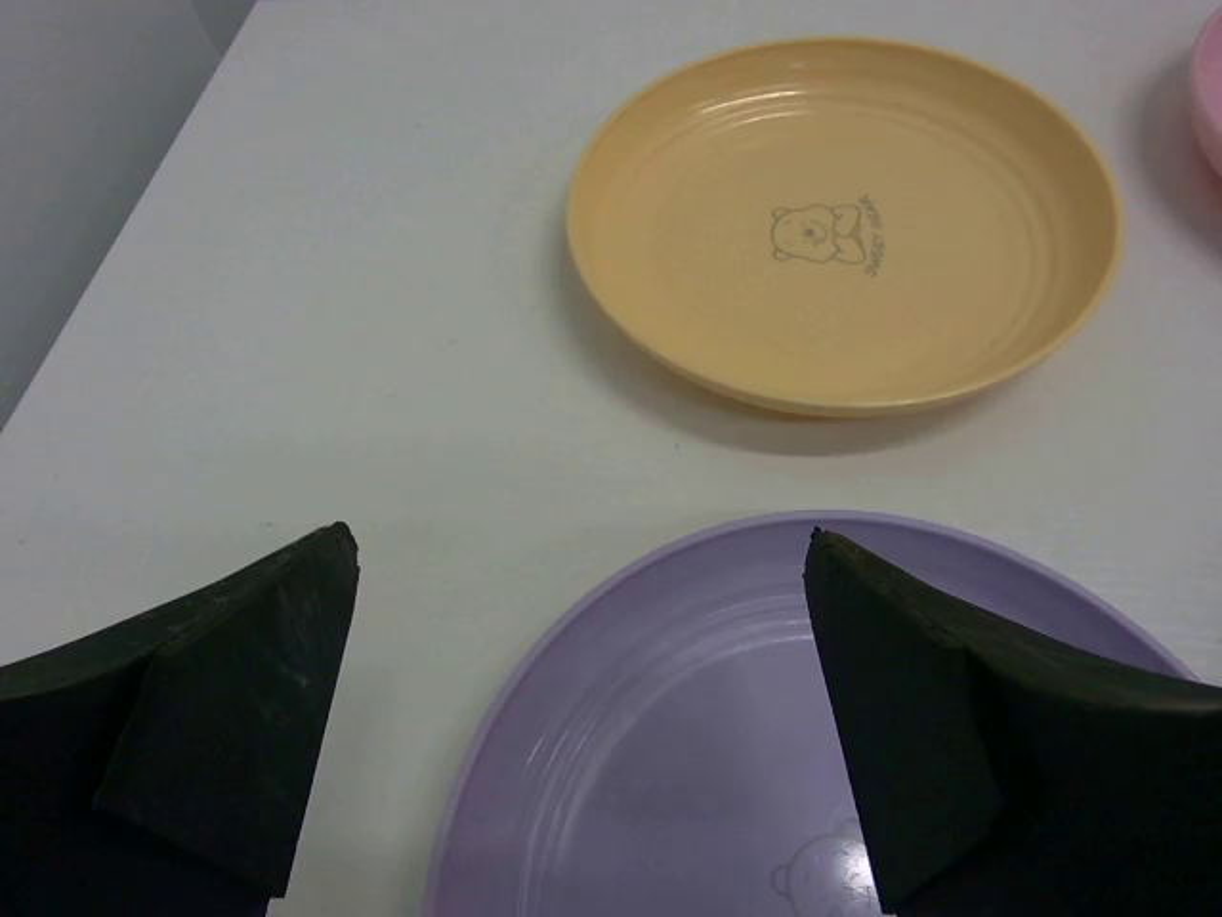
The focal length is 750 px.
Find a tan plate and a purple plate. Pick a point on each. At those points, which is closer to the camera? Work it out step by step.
Tan plate: at (829, 224), depth ≈ 29.6 cm
Purple plate: at (655, 768), depth ≈ 19.7 cm
Comparison: 19.7 < 29.6
Answer: purple plate
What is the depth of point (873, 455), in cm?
24.4
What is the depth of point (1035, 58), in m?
0.347
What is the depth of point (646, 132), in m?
0.319
